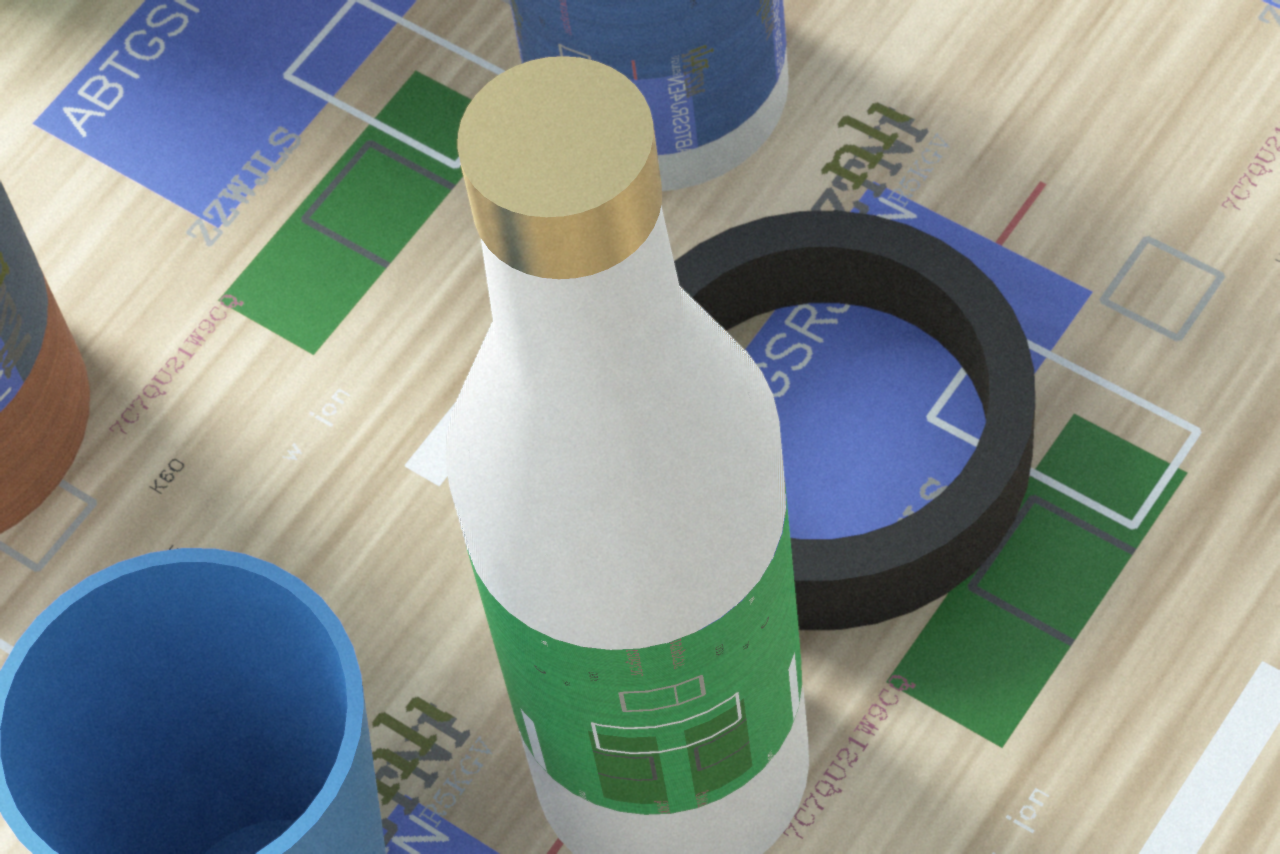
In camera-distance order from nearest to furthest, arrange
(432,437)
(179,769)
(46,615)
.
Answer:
(46,615)
(179,769)
(432,437)

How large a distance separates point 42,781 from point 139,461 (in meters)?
0.14

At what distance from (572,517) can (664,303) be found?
1.84 inches

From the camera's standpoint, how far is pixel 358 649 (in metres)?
0.68

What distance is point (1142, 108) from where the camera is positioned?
0.74m

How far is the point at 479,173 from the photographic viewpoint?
46.0 centimetres

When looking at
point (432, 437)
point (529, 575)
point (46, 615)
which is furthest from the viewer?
point (432, 437)

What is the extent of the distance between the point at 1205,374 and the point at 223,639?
240 millimetres

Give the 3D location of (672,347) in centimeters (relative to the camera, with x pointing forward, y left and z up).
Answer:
(50.2, -0.5, 1.3)

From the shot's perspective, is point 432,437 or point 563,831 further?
point 432,437

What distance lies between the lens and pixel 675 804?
608mm

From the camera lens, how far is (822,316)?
715 mm

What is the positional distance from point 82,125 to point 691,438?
30.0 cm

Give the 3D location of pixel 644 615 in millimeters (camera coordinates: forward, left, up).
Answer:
(537, -1, -33)

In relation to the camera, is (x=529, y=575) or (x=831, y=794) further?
(x=831, y=794)

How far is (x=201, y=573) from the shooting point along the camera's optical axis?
58.0 centimetres

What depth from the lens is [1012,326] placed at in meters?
0.68

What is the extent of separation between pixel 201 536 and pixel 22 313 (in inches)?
2.70

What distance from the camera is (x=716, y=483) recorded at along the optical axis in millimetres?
522

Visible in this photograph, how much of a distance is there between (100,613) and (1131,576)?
0.758 feet

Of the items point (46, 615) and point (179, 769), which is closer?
point (46, 615)

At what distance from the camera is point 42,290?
683mm

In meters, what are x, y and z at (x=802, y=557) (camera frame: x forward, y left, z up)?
(0.656, -0.035, -0.028)
